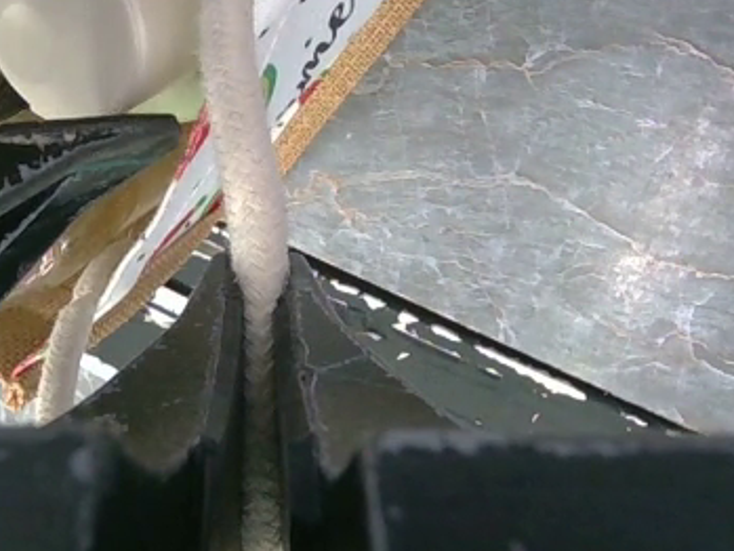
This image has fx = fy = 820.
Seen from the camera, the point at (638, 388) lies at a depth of 35.2 cm.
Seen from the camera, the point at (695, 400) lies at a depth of 34.6 cm.
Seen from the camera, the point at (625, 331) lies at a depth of 34.1 cm.
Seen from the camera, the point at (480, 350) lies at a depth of 36.8 cm.
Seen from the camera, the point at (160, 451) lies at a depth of 6.8 cm.
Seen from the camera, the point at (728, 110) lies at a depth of 28.8 cm.
